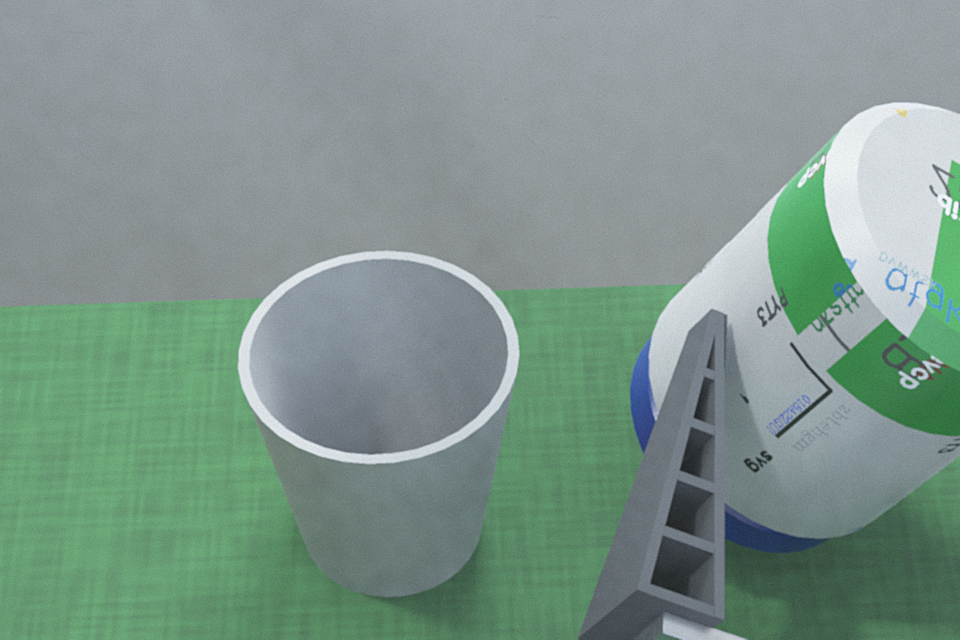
How much distance lies between the cup located at 383,392 and pixel 262,218, point to point? Report lengths in centimetres.
Answer: About 40.8 centimeters.
At what distance from the camera does pixel 484,381 appear? Report lengths in centimetres.
Answer: About 64.6 centimeters.
What is the depth value of the jar located at 833,334? Report lengths in centimetres.
Answer: About 56.1 centimeters.
which is nearer, the cup located at 383,392 or pixel 659,134
Answer: The cup located at 383,392.
Which of pixel 893,177 and pixel 262,218 is the camera farther from?
Answer: Pixel 262,218.
Estimate the distance from the camera to pixel 22,390. Report lengths in centimetres.
Answer: About 71.6 centimeters.
What's the camera's distance to pixel 66,511? Report lengths in centimetres.
Answer: About 68.3 centimeters.
does pixel 797,472 exceed 100 centimeters in distance from the camera
Answer: No.
